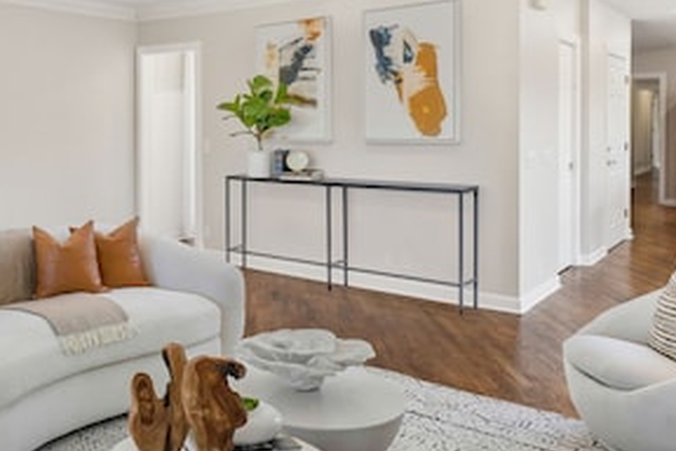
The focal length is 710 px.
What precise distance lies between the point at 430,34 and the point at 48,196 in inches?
151

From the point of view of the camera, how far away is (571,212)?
610 cm

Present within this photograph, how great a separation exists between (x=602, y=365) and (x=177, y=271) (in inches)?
85.6

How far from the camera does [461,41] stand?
4.86 meters

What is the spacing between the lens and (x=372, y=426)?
2.33 metres

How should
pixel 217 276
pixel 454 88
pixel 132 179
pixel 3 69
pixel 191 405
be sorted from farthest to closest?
pixel 132 179 > pixel 3 69 > pixel 454 88 > pixel 217 276 > pixel 191 405

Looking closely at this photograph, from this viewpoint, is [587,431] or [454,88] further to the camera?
[454,88]

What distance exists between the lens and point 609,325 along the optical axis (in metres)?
2.99

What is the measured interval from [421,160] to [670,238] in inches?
157

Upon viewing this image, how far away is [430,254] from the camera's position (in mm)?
5267

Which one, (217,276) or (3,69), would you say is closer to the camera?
(217,276)

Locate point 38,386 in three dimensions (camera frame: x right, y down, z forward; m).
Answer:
(-1.14, 0.60, 2.96)

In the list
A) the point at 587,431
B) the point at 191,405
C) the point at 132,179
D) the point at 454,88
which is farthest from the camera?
the point at 132,179

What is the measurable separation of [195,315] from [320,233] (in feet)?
8.25

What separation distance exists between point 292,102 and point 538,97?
2068 mm

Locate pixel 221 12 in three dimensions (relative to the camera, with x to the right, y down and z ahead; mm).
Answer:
(-1053, -1954, 6396)

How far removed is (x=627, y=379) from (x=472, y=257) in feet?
8.29

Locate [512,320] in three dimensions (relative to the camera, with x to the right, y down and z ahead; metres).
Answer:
(1.17, 0.61, 4.73)

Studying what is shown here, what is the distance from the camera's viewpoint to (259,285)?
5.82 meters

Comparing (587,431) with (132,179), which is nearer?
(587,431)

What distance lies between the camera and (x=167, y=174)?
826 cm

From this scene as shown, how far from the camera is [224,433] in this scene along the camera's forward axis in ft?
6.18

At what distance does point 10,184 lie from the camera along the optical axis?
20.9 feet
